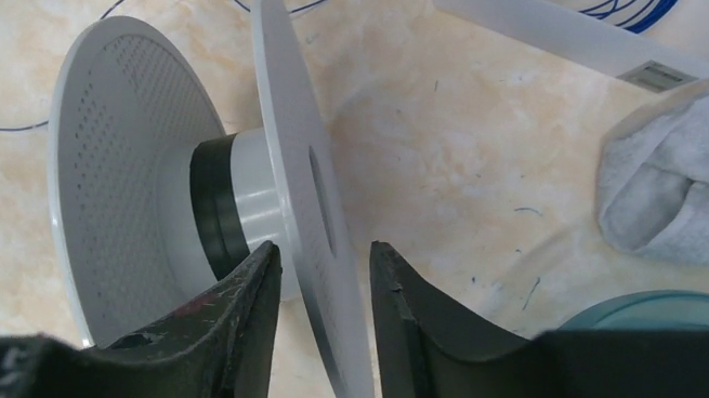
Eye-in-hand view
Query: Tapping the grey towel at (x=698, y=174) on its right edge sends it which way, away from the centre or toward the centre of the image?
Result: toward the centre
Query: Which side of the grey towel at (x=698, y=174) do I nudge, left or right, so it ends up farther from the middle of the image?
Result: left
